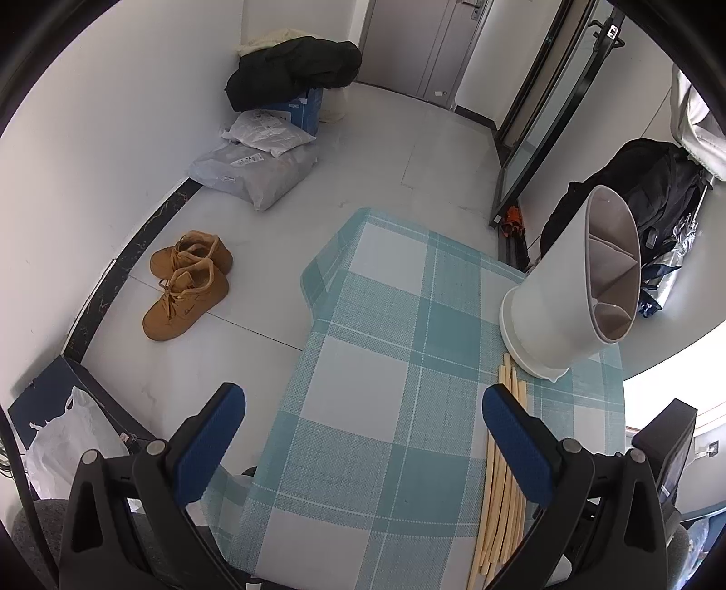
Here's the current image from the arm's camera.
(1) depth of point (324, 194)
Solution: 949 millimeters
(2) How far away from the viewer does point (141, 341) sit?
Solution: 576 millimeters
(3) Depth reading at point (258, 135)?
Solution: 825 millimeters
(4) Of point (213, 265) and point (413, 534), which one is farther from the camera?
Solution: point (213, 265)
